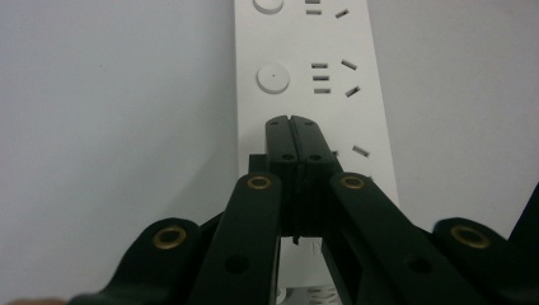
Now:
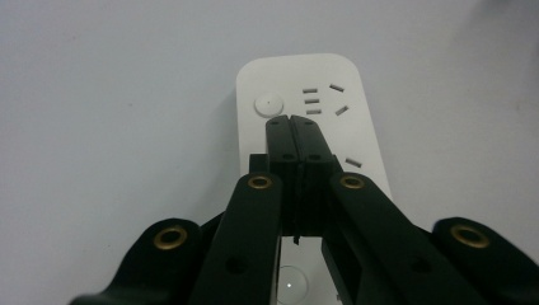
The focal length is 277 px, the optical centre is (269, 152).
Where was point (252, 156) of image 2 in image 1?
on the gripper
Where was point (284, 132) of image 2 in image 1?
on the gripper
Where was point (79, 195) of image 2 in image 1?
[68, 22]
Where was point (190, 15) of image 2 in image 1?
out of view
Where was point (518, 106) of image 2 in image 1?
out of view
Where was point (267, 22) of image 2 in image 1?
out of view
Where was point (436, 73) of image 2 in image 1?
out of view
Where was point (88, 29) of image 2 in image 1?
out of view
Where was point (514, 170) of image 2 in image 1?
[479, 37]
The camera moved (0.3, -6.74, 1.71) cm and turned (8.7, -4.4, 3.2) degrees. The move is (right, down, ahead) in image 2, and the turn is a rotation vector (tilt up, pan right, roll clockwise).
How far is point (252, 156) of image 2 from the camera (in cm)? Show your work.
Match in image 1: it moves with the camera, so can't triangulate
Estimated depth ≈ 9.8 cm
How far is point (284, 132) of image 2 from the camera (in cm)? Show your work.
Match in image 1: it moves with the camera, so can't triangulate
Estimated depth ≈ 10.2 cm
